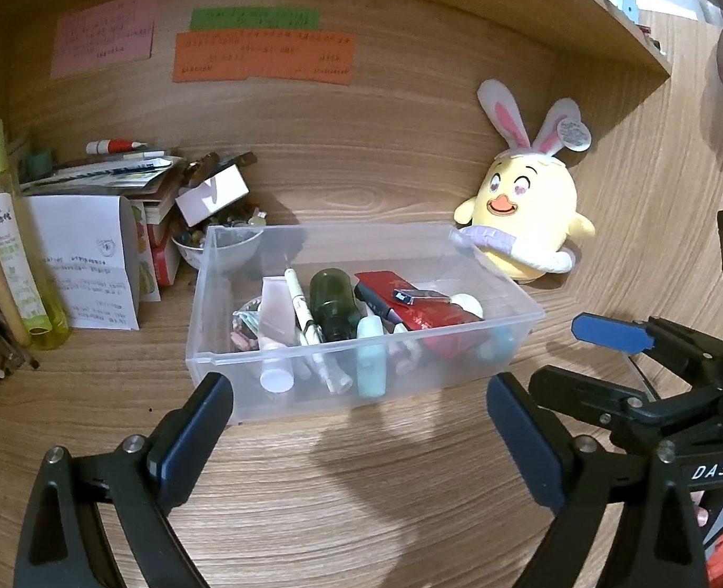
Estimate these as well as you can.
**Question:** Give a pixel on a yellow bunny-eared plush chick, and its distance along the optical axis in centimetres. Answer "n/a" if you can't see it.
**Answer:** (529, 224), 34.5 cm

**Question:** The point at (258, 485) is how far from the camera?
**Answer:** 17.1 cm

**Question:** Give me the depth of the point at (234, 456).
**Answer:** 18.4 cm

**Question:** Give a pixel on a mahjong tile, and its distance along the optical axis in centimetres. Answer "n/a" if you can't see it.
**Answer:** n/a

**Question:** Please report the distance between the lens and the dark green bottle. Answer "n/a" if you can't see it.
**Answer:** 26.3 cm

**Question:** What's the range from the camera to the small bowl? Answer "n/a" if you can't see it.
**Answer:** 28.6 cm

